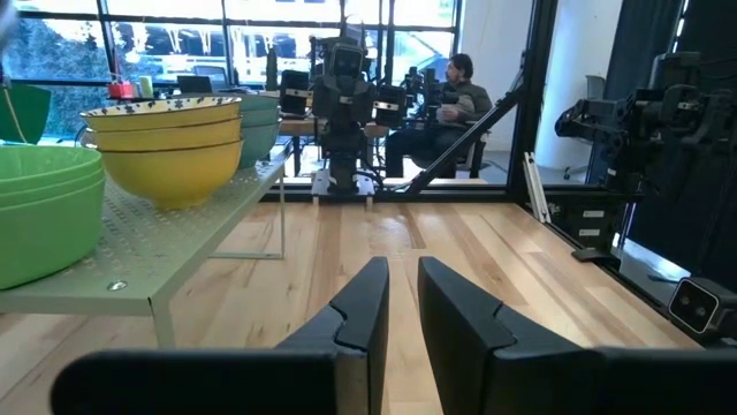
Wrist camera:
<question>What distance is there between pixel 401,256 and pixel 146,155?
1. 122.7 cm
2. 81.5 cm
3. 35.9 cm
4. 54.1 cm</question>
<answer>3. 35.9 cm</answer>
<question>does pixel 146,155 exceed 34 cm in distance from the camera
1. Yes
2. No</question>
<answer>2. No</answer>
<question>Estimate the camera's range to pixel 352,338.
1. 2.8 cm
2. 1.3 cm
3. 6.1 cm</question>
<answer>3. 6.1 cm</answer>
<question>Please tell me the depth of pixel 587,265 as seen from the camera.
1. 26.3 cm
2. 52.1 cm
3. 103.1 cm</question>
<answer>2. 52.1 cm</answer>
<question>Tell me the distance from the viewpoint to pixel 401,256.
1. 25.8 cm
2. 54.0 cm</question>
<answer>2. 54.0 cm</answer>
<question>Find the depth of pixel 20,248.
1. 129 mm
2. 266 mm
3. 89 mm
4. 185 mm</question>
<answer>4. 185 mm</answer>
